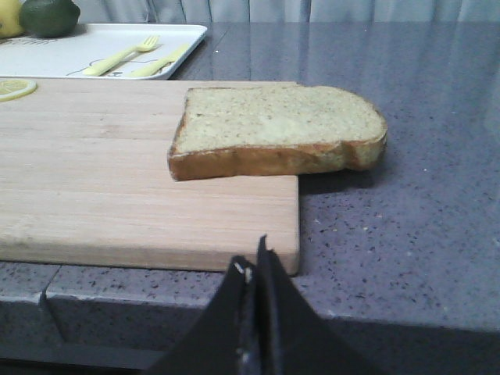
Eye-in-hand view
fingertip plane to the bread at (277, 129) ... 15.3 centimetres
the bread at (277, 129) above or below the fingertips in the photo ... above
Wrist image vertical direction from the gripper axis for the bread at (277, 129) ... up
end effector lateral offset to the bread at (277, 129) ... right by 1.6 centimetres
